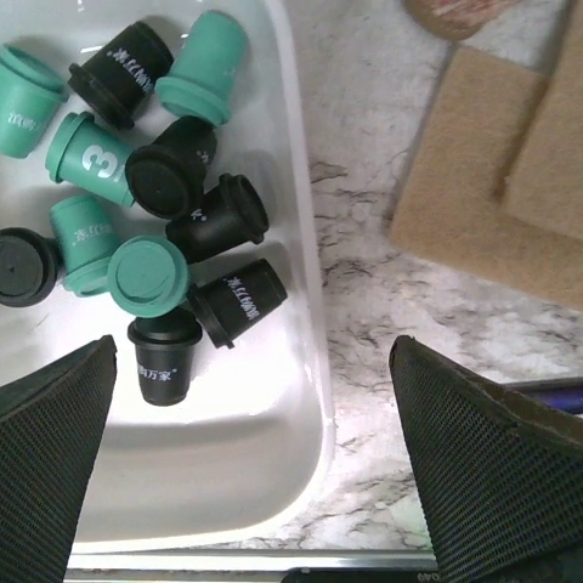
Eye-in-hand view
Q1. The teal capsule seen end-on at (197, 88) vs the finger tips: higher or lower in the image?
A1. higher

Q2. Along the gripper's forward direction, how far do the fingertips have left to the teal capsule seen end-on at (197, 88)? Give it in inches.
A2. 5

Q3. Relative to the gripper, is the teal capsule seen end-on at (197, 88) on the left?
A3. yes

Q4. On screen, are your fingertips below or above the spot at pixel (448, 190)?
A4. below

